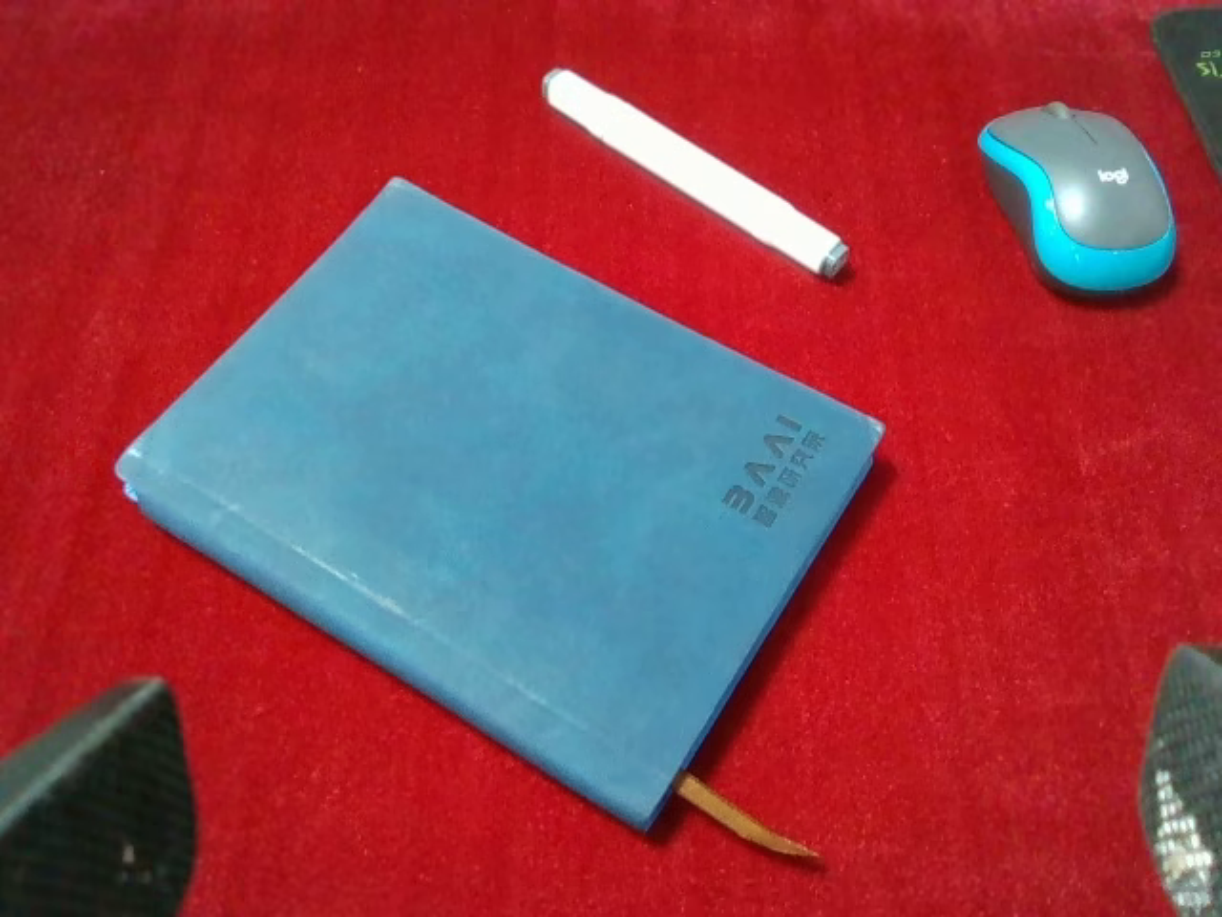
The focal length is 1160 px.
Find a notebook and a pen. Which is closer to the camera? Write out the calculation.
Notebook: pixel (506, 488), depth ≈ 38.2 cm
Pen: pixel (692, 172), depth ≈ 46.8 cm
Comparison: 38.2 < 46.8
Answer: notebook
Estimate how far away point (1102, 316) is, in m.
0.444
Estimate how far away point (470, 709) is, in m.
0.346
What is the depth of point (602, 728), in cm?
34.1
